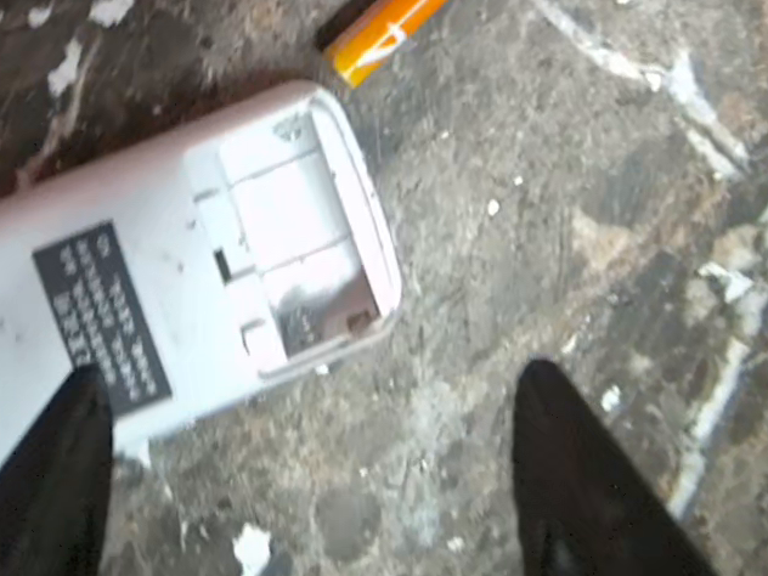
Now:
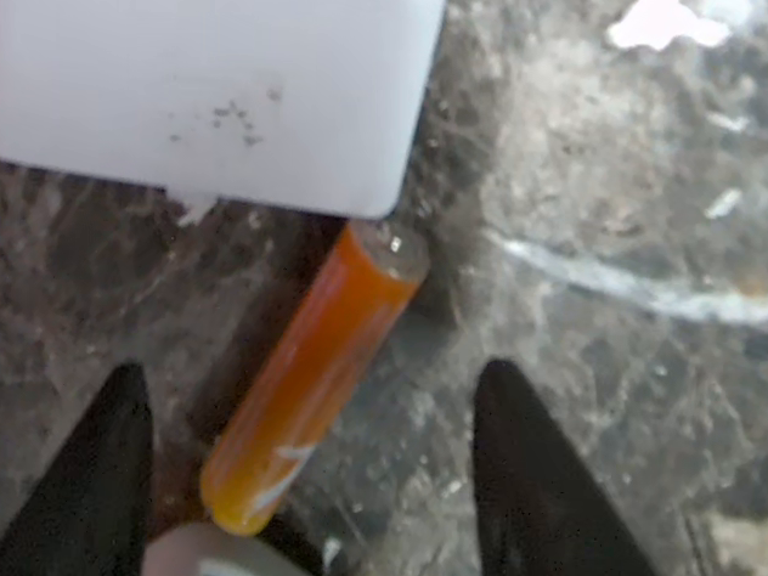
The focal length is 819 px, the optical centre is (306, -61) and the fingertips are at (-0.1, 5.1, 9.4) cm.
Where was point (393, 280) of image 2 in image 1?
out of view
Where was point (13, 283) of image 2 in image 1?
out of view
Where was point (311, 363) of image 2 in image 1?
out of view
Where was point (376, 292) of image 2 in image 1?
out of view
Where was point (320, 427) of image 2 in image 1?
[416, 22]
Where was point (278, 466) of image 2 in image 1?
[386, 37]
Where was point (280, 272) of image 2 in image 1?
out of view
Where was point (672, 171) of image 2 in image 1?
out of view
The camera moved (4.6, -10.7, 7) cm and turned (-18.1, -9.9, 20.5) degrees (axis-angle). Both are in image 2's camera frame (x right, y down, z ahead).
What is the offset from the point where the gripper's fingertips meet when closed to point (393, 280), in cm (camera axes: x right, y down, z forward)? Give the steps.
In image 1: out of view, so can't triangulate
Depth by eye ≈ 9.3 cm
Right of the camera ≈ 1.0 cm
Down from the camera ≈ 3.6 cm
Offset = (right, down, depth) − fingertips = (1.0, 3.6, 9.3) − (-0.1, 5.1, 9.4) = (1.1, -1.5, -0.1) cm
Is that point where the fingertips would close? maybe
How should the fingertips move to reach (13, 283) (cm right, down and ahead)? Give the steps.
In image 1: out of view, so can't triangulate
Depth by eye ≈ 10.4 cm
Right of the camera ≈ -3.7 cm
Down from the camera ≈ 4.1 cm
Offset = (right, down, depth) − fingertips = (-3.7, 4.1, 10.4) − (-0.1, 5.1, 9.4) = (-3.6, -1.0, 1.0) cm
Is that point where the fingertips would close? maybe
